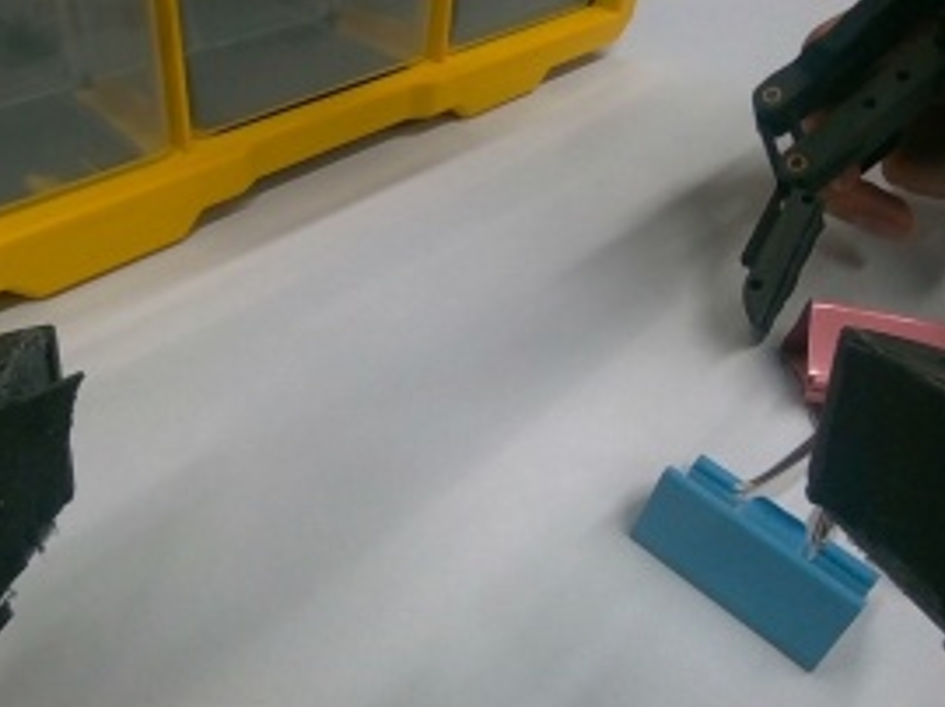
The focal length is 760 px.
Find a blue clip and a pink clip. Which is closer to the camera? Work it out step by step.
Blue clip: at (722, 537), depth ≈ 15.4 cm
Pink clip: at (810, 362), depth ≈ 20.2 cm
Depths: 15.4 < 20.2
Closer to the camera: blue clip
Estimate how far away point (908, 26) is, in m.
0.21
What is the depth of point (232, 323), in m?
0.22
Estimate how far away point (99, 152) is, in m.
0.23
